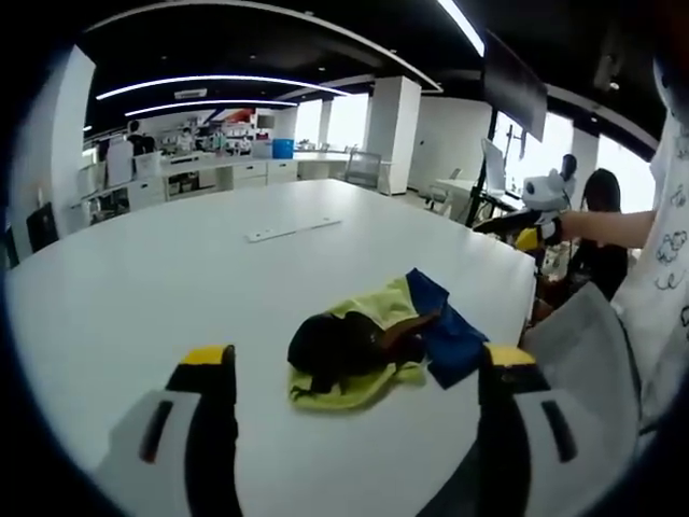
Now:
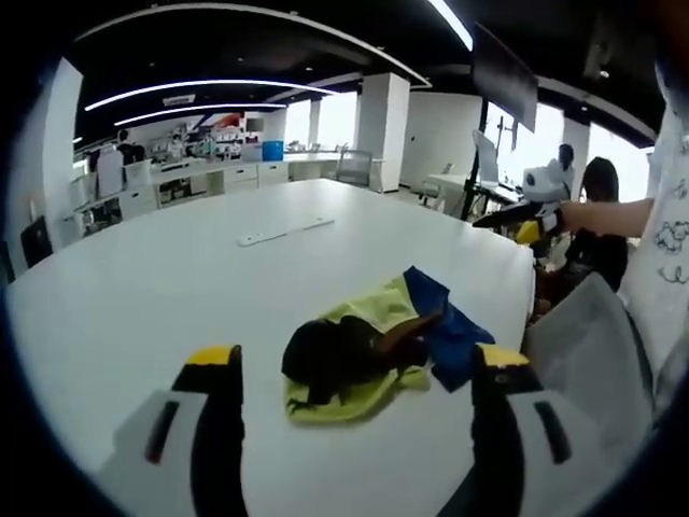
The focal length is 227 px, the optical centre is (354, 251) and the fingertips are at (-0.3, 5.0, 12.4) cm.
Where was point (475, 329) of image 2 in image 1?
[471, 330]
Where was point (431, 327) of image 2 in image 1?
[429, 327]
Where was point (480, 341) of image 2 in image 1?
[485, 342]
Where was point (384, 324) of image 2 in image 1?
[385, 322]
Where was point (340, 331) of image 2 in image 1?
[345, 325]
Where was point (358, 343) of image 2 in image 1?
[361, 338]
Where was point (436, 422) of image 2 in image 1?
[430, 416]
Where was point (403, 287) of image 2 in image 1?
[404, 287]
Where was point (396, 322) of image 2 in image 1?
[397, 320]
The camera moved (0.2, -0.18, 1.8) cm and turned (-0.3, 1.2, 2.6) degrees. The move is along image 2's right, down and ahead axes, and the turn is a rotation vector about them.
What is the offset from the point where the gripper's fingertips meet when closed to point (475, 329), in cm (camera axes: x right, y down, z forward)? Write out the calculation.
In image 1: (471, 330)
Lens distortion: too large to triangulate
Estimated depth ≈ 29.8 cm
Right of the camera ≈ 18.5 cm
Down from the camera ≈ 11.8 cm
From the fingertips = (right, down, depth) − fingertips = (18.5, 11.8, 29.8) − (-0.3, 5.0, 12.4) = (18.8, 6.8, 17.4) cm
If I closed now, would that point be between the fingertips? no
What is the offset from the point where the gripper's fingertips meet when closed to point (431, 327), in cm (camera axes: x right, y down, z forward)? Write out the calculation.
In image 1: (429, 327)
Lens distortion: small
Corrected for the turn = (429, 327) rotated by (0.3, -1.2, -2.6) degrees = (427, 322)
Parallax in y = 322 − 327 = -5 px, too small to triangulate
Estimated depth ≈ 28.7 cm
Right of the camera ≈ 10.6 cm
Down from the camera ≈ 10.5 cm
From the fingertips = (right, down, depth) − fingertips = (10.6, 10.5, 28.7) − (-0.3, 5.0, 12.4) = (10.9, 5.5, 16.3) cm
If I closed now, would that point be between the fingertips? no
